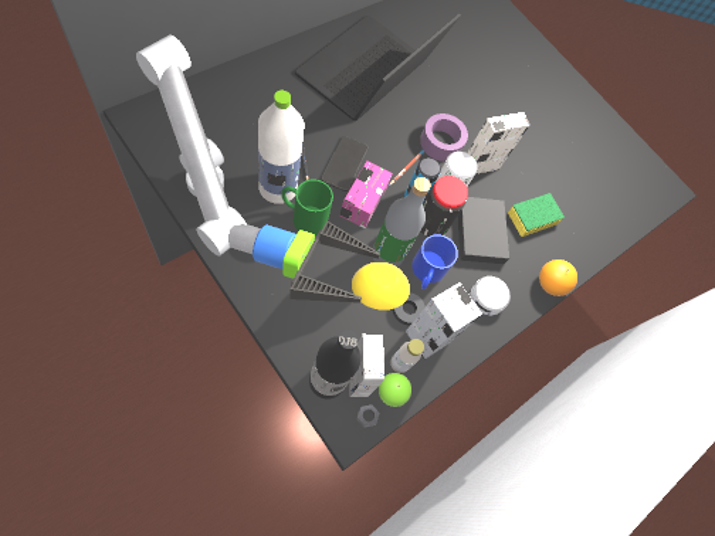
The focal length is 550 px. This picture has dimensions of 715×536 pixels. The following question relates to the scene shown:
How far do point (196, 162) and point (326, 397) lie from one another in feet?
1.665

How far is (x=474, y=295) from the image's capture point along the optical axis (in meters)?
1.221

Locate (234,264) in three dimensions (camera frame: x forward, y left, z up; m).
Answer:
(1.193, 0.262, 0.007)

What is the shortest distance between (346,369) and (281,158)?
44.6 cm

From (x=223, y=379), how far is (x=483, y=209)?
1.145m

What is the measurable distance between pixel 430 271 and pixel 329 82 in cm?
58.2

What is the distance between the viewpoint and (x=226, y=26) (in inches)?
51.38

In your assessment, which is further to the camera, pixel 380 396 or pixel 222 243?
pixel 380 396

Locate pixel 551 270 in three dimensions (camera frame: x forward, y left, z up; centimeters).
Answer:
(123.5, -43.8, -0.5)

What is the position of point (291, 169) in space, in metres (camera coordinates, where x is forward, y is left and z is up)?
(1.154, 0.137, 0.205)

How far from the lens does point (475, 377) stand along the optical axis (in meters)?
2.113

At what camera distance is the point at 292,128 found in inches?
41.26

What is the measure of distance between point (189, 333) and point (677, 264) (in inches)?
83.90

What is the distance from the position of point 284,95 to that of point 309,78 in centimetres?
44.0

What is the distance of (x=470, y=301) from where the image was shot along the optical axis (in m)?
1.017

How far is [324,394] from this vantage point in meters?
1.076

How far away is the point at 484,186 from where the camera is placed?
54.28 inches

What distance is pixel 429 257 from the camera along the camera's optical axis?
4.166 feet

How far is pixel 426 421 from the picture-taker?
2018 millimetres
